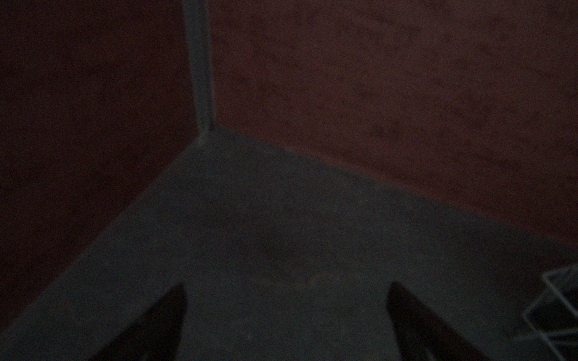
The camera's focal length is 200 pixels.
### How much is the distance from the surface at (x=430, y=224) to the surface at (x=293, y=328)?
~14.3 inches

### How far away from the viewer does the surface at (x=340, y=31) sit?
14.1 inches.

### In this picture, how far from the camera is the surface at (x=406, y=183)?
The depth is 20.4 inches.

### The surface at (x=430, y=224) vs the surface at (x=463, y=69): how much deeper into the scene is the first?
About 3.9 inches.

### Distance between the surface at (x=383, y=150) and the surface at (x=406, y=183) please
approx 4.5 inches

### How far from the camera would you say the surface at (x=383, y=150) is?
18.9 inches from the camera.

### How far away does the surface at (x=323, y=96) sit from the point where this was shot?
17.2 inches or so.

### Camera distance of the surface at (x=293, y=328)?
Around 10.7 inches.

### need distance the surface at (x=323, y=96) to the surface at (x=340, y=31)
Around 4.4 inches.

